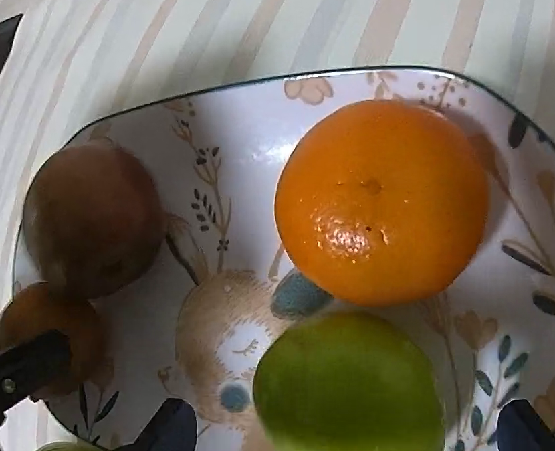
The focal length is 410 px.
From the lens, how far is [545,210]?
11.6 cm

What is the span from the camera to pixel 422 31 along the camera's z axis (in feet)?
0.547

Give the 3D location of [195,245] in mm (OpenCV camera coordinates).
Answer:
(-37, 8, 182)

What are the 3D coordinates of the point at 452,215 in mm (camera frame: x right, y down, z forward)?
(44, -4, 99)

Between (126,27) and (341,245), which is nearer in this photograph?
(341,245)

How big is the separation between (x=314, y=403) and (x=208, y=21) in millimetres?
208

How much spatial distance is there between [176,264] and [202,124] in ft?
0.207

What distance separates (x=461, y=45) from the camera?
159 mm

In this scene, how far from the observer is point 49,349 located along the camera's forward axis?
13.9 centimetres

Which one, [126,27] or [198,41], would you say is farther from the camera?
[126,27]

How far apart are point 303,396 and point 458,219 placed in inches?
2.44

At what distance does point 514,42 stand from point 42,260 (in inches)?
8.49

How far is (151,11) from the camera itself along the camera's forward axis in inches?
9.50

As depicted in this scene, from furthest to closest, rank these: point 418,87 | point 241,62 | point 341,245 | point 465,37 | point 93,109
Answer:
point 93,109, point 241,62, point 465,37, point 418,87, point 341,245

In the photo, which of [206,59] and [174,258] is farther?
[206,59]

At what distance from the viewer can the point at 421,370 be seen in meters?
0.104

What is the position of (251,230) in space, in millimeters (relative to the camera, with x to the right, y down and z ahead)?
(-11, 2, 172)

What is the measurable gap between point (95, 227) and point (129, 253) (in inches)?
0.74

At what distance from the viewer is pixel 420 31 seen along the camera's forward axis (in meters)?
0.167

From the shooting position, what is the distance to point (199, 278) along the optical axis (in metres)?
0.179

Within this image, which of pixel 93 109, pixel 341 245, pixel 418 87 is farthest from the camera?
pixel 93 109

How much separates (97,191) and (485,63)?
0.163 metres

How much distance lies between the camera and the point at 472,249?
0.104m
